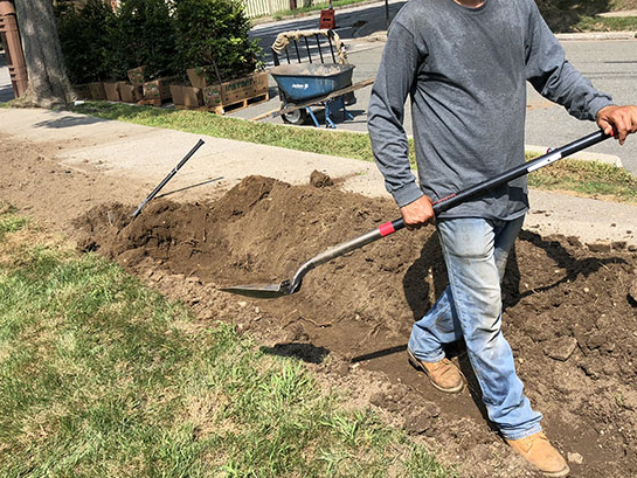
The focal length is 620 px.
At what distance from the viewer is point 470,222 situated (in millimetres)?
2573

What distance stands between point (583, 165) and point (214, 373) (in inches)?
172

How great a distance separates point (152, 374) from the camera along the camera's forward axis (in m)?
3.37

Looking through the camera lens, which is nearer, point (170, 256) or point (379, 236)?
point (379, 236)

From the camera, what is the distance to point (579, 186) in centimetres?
551

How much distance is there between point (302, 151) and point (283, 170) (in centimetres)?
100

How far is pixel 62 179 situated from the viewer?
7.39 meters

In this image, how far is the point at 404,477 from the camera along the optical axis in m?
2.60

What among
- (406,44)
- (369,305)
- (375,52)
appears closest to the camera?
(406,44)

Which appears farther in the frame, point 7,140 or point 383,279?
point 7,140

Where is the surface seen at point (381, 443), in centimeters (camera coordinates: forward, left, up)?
(279, -27, -90)

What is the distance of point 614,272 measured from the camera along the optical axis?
11.7ft

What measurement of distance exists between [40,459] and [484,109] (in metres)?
2.50

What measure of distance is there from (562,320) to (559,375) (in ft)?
1.12

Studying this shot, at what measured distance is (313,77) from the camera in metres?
9.11

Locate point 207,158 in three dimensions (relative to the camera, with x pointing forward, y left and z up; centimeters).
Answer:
(754, 137, 100)

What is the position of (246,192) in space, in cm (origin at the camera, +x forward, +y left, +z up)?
(541, 64, 41)

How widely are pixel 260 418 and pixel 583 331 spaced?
5.55ft

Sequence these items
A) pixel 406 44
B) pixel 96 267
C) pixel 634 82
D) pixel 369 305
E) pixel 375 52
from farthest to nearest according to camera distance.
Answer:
1. pixel 375 52
2. pixel 634 82
3. pixel 96 267
4. pixel 369 305
5. pixel 406 44

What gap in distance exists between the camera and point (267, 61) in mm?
17690

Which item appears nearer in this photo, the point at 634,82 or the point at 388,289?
the point at 388,289

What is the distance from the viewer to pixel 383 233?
2751 millimetres

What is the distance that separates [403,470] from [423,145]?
1.36m
